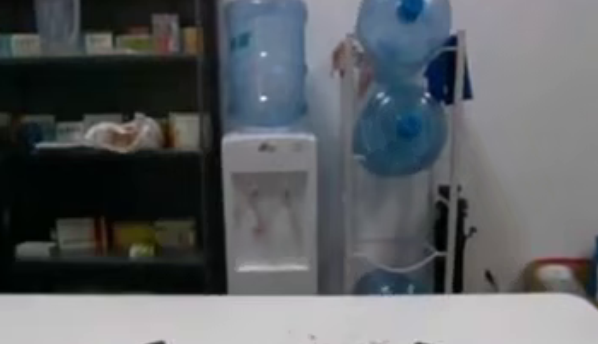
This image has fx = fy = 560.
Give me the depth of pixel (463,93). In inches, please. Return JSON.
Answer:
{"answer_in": 69}
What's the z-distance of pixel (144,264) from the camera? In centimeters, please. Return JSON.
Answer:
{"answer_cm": 186}
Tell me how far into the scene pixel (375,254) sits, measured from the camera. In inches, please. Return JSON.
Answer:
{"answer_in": 86}
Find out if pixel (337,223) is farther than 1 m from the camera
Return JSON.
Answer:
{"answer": true}
